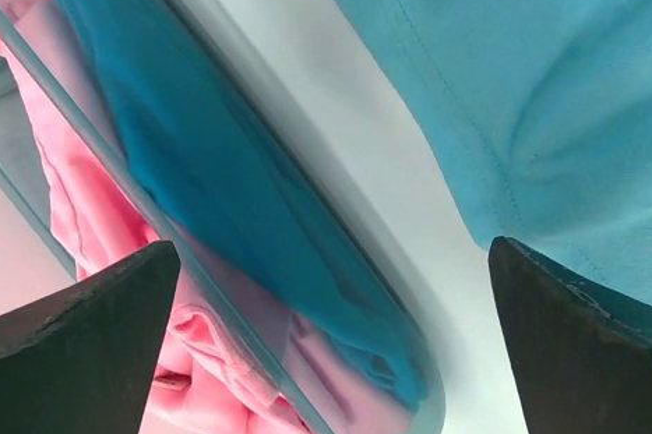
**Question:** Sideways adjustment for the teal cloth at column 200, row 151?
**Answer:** left: 50 millimeters

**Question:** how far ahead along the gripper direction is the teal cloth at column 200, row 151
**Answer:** 61 millimeters

